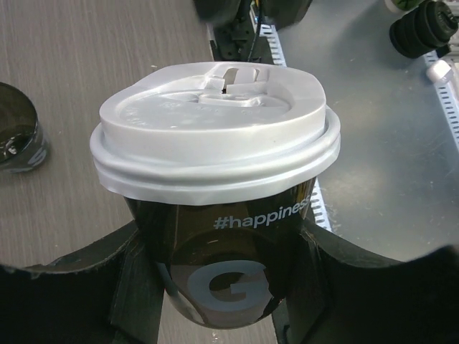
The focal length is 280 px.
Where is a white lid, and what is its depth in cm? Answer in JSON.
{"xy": [174, 141], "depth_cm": 6.9}
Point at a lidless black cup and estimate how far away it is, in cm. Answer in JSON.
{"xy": [24, 159], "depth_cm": 28.9}
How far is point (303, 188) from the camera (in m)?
0.09
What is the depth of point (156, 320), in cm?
11.4
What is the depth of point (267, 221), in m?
0.09
